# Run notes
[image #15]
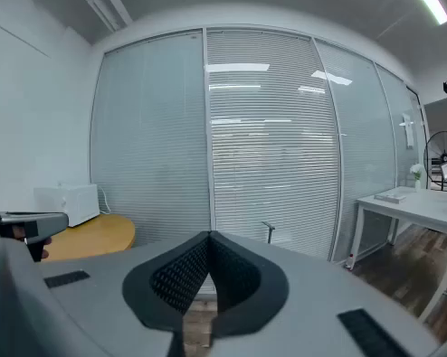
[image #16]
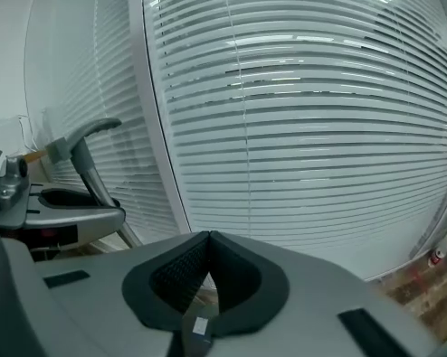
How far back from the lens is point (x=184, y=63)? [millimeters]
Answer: ~197 mm.
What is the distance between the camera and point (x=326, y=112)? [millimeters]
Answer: ~200 mm.
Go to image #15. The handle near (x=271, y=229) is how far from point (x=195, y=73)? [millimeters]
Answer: ~1193 mm.
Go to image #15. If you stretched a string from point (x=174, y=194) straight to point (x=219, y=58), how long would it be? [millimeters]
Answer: ~1022 mm.
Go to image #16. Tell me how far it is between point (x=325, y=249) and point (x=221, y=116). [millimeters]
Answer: ~468 mm.
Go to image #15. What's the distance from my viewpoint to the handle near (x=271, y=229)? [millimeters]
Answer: ~877 mm.
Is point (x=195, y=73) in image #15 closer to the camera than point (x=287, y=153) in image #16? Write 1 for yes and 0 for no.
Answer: 0
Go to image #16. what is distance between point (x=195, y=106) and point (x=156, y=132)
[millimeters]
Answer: ~92 mm.
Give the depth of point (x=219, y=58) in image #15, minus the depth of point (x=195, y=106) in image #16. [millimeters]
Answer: 545 mm.
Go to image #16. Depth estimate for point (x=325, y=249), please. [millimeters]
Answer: ~344 mm.
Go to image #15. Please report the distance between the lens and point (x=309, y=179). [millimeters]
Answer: ~865 mm.
